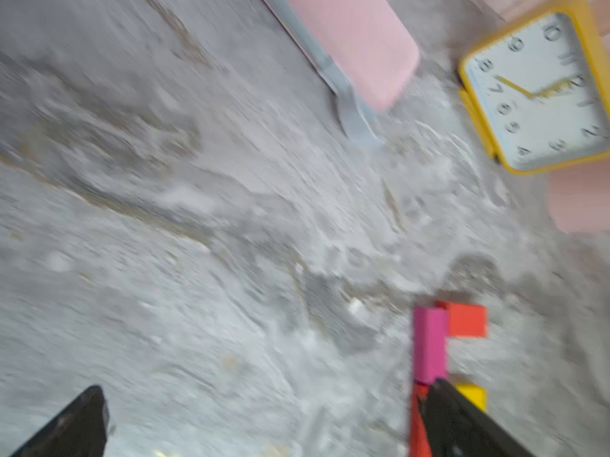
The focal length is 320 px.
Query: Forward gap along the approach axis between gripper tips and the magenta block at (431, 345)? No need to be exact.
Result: 0.14 metres from the fingertips.
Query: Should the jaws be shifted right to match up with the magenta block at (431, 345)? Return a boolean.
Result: true
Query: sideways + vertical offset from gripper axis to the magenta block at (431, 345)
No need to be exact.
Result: Go 0.14 metres to the right and 0.14 metres down.
